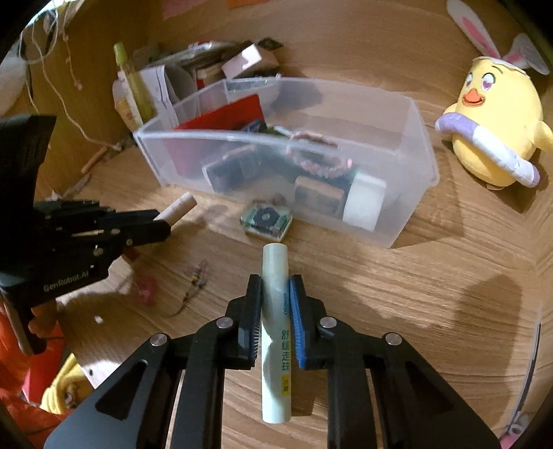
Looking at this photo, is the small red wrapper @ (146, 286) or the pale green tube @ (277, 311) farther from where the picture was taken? small red wrapper
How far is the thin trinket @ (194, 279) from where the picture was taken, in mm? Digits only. 153
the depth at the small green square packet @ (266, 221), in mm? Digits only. 164
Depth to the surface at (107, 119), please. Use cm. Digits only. 33.5
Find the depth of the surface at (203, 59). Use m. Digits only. 0.247
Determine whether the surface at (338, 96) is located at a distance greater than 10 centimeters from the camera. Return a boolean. True
